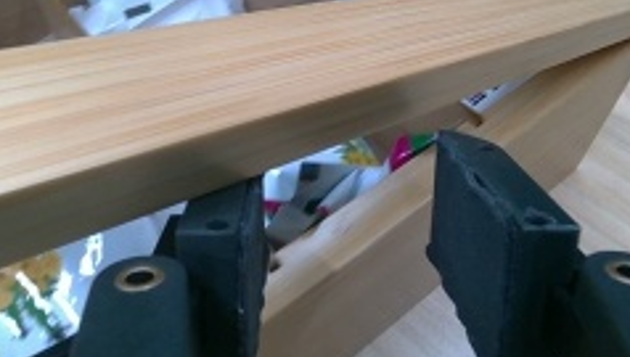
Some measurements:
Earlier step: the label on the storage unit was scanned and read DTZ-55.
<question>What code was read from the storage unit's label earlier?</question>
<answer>DTZ-55</answer>
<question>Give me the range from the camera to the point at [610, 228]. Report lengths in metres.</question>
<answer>0.226 m.</answer>
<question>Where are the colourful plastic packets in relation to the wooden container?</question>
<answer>Inside it</answer>
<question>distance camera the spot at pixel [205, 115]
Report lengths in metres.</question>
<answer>0.079 m.</answer>
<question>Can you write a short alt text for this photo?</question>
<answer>Dark gripper fingers straddle the edge of a light wooden container with packets in it.</answer>
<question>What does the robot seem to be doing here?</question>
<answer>Reaching for an edge of the wooden container, perhaps to grip or move it</answer>
